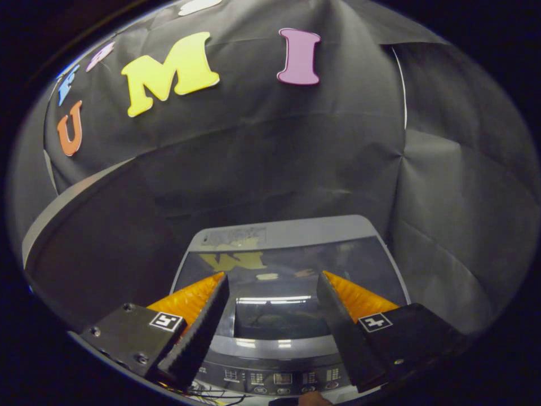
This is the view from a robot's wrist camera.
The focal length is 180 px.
> How far does the spot at pixel <198, 296> lie from the point of view of this shot?
Roughly 0.103 meters.
> What's the z-distance of the spot at pixel <401, 150> from the camera?
Roughly 0.471 meters.
> Depth-wise, which is further back, the spot at pixel <274, 147> or the spot at pixel <333, 202>?
The spot at pixel <333, 202>.
> Distance of the spot at pixel <201, 162> from the lens?
Roughly 0.627 meters.
